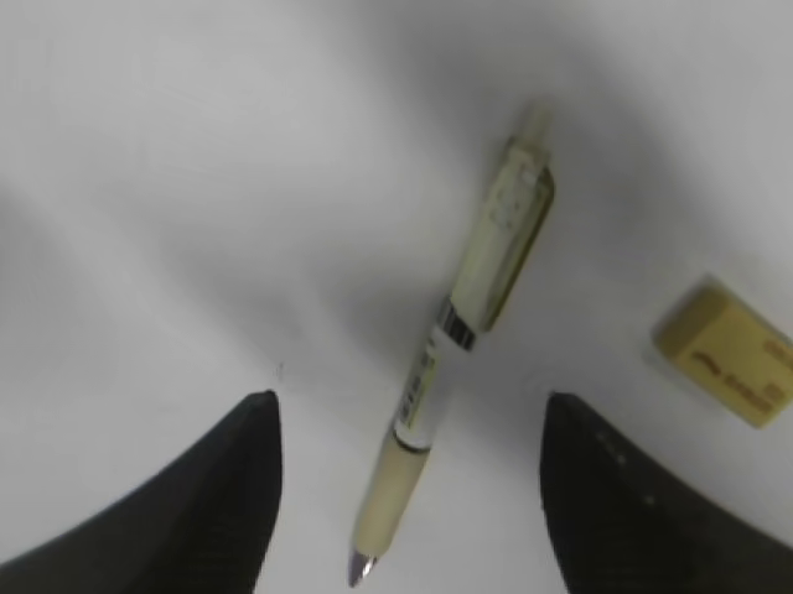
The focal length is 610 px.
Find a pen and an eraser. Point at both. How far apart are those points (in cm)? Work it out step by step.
Pen: at (465, 329), depth ≈ 15.7 cm
Eraser: at (727, 368), depth ≈ 15.7 cm
Offset across the image ≈ 6.8 cm
Depth offset = 15.7 - 15.7 = 0.0 cm
Distance = sqrt(offset across the image^2 + depth offset^2) = sqrt(6.8^2 + 0.0^2) = 6.8 cm
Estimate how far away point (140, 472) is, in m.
0.18
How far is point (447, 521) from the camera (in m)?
0.19
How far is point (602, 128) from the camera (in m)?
0.15
